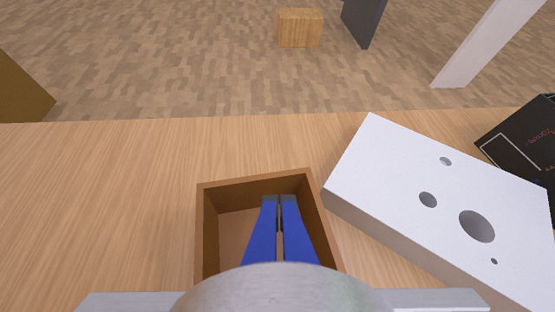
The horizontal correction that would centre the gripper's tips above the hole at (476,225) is 199mm.
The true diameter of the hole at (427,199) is 18mm.
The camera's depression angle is 54°.
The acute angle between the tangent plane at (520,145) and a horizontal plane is 90°.
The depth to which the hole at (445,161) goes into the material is 7mm.
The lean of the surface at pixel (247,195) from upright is 0°.
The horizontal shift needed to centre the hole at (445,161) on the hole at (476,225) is 77mm.
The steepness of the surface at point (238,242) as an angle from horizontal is 0°.
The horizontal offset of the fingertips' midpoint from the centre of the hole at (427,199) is 167mm.
